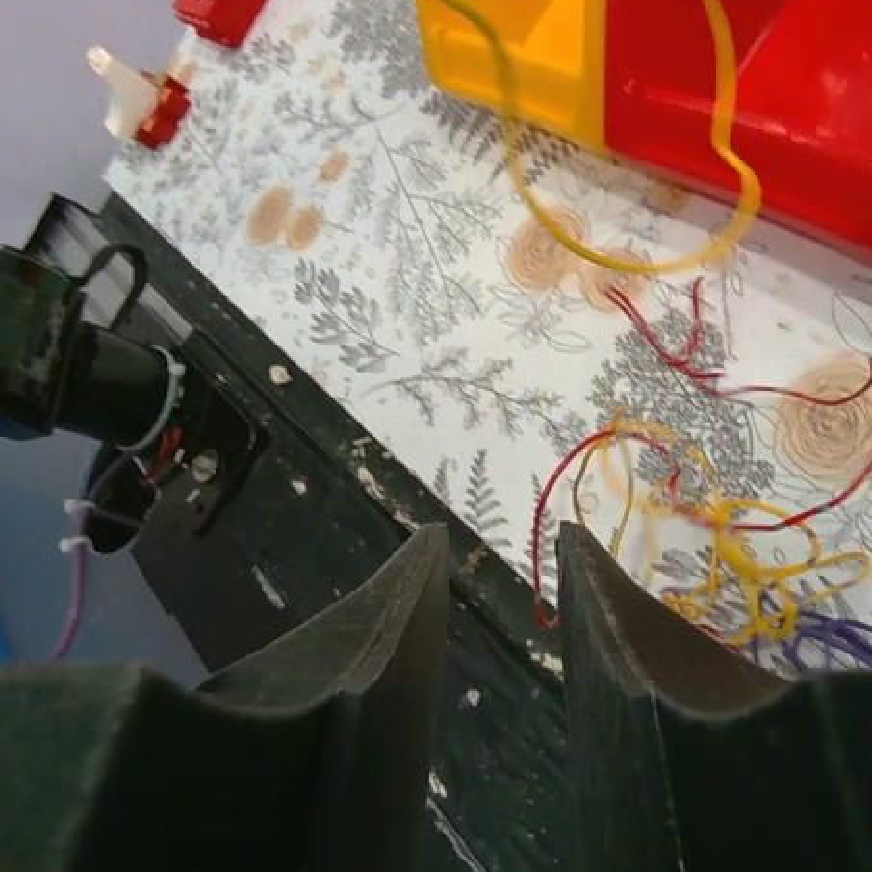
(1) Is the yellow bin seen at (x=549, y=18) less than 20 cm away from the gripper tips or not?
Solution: No.
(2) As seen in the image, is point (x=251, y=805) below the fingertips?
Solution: Yes.
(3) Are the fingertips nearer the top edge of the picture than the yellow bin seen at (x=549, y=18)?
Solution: No.
